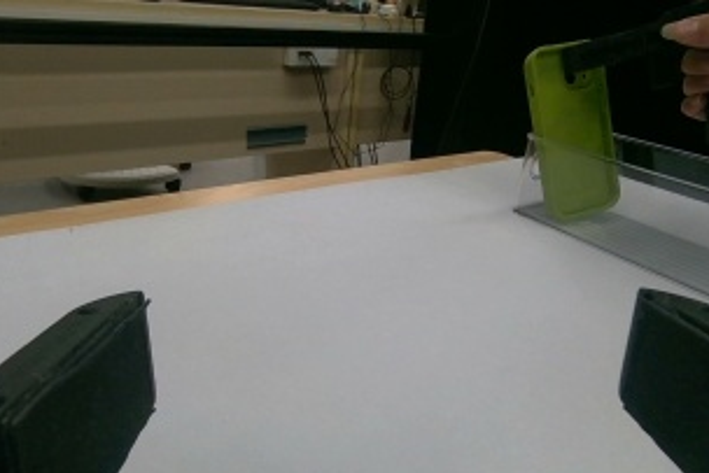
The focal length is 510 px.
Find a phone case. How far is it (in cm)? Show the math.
Location: (565, 99)
Endpoints: (560, 46), (586, 216)
Apparent size = √((586 − 560)² + (216 − 46)²) = 172 px
True size ≈ 15.5 cm
Depth = focal length × true size / apparent size = 510 × 15.5 / 172 = 46.0 cm
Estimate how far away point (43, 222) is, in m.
0.44
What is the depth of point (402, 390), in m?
0.25
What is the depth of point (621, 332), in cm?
31.2
